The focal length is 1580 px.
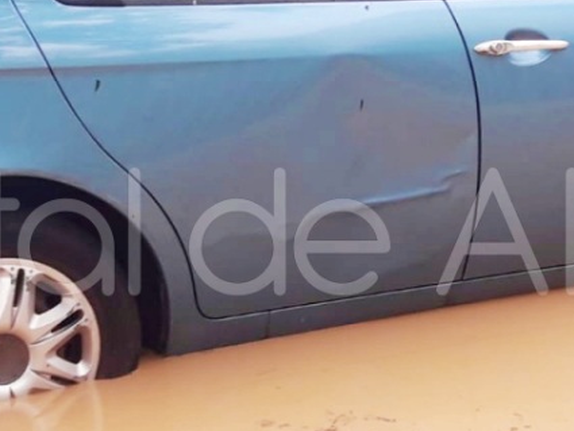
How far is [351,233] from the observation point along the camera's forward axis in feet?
14.2

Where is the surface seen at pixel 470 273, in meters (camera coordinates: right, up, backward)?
(0.53, -0.17, -4.56)

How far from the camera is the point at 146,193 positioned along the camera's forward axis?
408cm

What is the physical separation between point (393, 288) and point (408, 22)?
0.75m

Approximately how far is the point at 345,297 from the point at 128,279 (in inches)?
24.9

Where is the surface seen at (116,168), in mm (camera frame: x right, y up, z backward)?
(-431, 119, -4029)

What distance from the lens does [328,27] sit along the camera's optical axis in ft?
13.9

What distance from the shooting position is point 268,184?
4200mm

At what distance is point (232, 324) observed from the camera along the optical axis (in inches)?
171

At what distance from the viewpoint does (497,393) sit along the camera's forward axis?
4.37 meters

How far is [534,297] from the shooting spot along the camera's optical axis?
5078 millimetres

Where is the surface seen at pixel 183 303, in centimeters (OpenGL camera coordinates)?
(-28, -24, -426)

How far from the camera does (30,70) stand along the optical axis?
393 cm

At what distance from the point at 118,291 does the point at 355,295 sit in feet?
2.24

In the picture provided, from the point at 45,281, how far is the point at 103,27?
26.5 inches

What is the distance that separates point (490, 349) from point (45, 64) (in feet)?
5.26

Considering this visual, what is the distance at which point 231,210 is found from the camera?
417 centimetres

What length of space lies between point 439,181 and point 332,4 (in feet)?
1.86
